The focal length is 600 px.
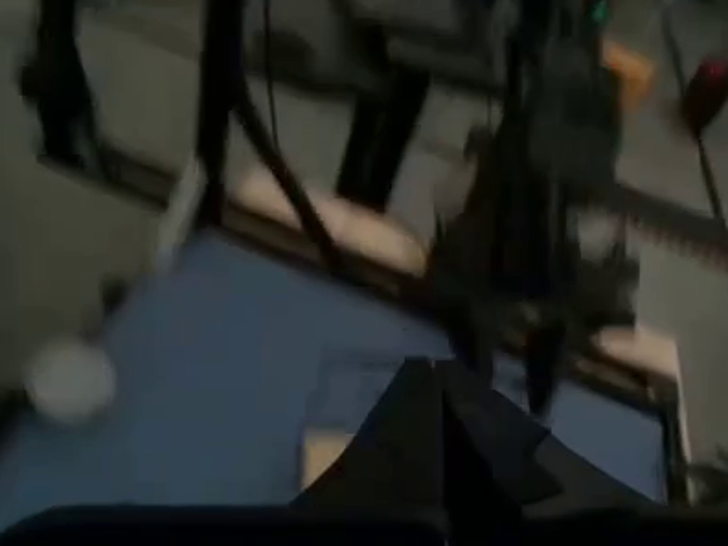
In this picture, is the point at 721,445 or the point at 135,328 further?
the point at 721,445

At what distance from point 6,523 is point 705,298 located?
108.79 inches

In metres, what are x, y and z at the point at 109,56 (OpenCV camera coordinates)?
(-1.192, -1.017, 2.846)

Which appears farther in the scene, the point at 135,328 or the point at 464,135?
the point at 464,135

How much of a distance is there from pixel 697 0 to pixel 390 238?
21.765 ft

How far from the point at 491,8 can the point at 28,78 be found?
0.86 meters

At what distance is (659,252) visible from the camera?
2.78 metres

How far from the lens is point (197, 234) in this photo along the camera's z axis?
34.07 inches

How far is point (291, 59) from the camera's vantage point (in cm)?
121.8

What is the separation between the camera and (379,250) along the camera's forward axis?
93.2 cm

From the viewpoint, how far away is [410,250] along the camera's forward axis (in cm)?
95.1

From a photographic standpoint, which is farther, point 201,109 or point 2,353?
point 2,353

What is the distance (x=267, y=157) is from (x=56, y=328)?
1213 millimetres

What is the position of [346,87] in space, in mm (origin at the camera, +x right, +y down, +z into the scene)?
(-34, -378, 1227)

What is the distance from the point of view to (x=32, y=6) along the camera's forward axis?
2963mm

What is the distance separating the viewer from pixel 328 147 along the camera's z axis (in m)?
2.71

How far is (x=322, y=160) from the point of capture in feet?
8.63

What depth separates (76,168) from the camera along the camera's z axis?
910 millimetres

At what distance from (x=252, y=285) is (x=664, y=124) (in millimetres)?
3873

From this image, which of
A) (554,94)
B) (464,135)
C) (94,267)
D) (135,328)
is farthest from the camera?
(464,135)

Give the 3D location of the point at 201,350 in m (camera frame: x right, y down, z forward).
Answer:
(-0.195, 0.093, 0.726)

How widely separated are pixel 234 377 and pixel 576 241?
452mm

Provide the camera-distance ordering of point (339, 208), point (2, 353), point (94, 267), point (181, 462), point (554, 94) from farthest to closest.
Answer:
1. point (94, 267)
2. point (2, 353)
3. point (339, 208)
4. point (181, 462)
5. point (554, 94)
